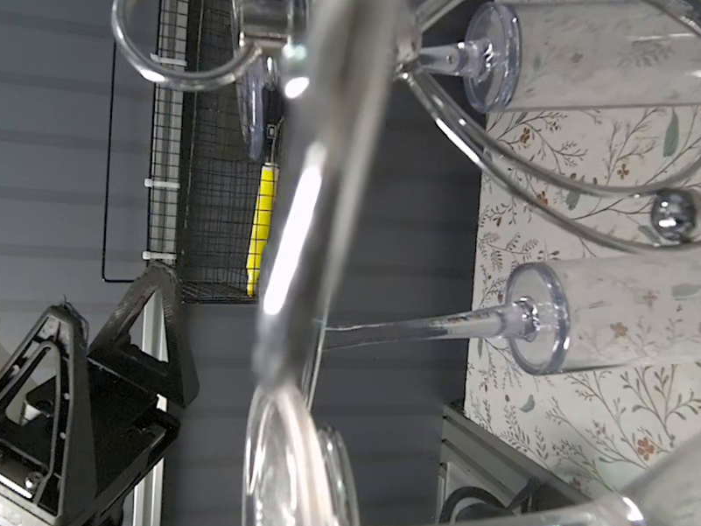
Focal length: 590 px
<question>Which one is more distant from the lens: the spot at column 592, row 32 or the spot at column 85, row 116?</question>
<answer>the spot at column 85, row 116</answer>
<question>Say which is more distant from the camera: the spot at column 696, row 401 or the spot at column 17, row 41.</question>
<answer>the spot at column 17, row 41</answer>
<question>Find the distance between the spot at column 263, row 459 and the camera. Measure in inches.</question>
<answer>about 4.5 inches</answer>
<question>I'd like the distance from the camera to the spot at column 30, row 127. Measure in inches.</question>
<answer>about 24.3 inches</answer>
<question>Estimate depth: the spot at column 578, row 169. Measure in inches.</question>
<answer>about 21.6 inches</answer>
